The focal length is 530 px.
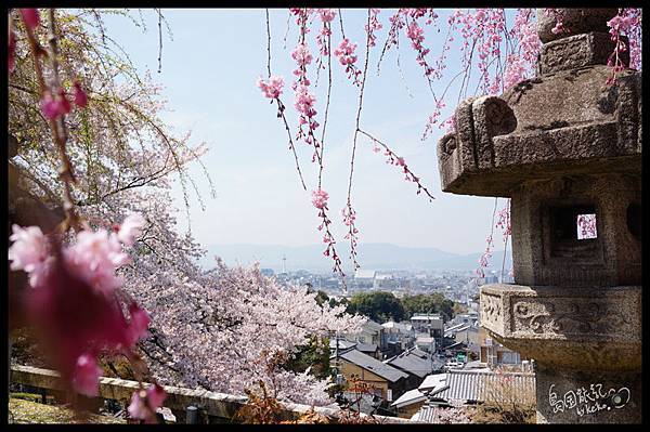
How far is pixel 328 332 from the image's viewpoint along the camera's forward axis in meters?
9.88

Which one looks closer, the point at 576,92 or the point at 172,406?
the point at 576,92

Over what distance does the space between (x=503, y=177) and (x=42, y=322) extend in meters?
2.30

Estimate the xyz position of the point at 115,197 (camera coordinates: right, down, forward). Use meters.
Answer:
(-2.70, -0.24, 6.82)

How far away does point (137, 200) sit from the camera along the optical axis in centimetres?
728

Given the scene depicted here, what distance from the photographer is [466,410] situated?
6.18 m

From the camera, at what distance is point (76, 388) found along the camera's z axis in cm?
66

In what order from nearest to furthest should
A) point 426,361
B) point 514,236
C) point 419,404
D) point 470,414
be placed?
point 514,236 → point 470,414 → point 419,404 → point 426,361

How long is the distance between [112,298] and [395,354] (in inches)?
2312

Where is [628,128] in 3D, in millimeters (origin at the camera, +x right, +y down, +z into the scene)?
(1226, -354, 2137)

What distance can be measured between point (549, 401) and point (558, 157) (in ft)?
4.10

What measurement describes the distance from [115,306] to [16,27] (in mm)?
3401

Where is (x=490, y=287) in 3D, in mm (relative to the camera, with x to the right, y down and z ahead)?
(859, 372, 2754)

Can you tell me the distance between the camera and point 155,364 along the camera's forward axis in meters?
7.12

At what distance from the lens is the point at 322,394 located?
9008 mm

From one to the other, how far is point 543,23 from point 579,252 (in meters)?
1.19

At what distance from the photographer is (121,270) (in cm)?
672

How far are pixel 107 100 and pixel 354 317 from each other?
7.31m

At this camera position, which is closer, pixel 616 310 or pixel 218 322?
pixel 616 310

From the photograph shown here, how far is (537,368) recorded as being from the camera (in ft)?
9.02

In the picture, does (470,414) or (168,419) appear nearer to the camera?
(168,419)

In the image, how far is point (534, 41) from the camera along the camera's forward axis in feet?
12.9

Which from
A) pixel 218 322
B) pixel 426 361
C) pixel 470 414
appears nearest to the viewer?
pixel 470 414
